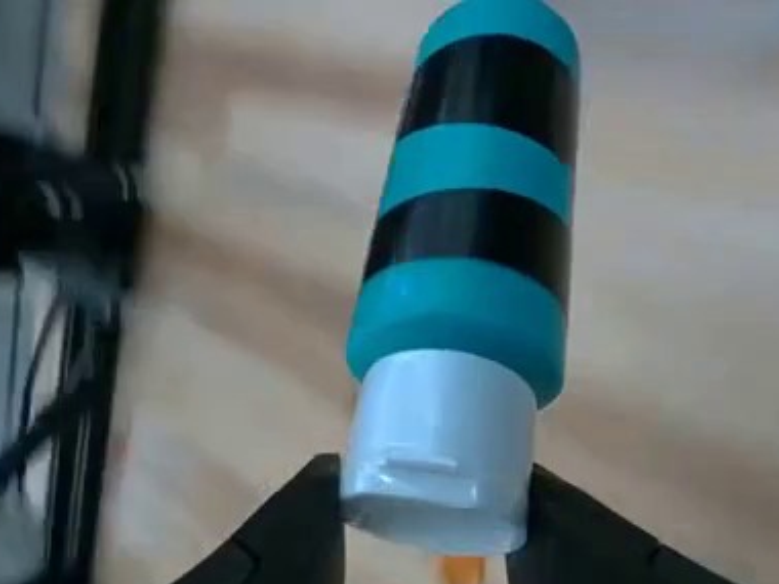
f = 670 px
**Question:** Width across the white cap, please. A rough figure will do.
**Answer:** 1 in

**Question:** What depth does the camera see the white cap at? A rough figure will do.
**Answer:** 3 in

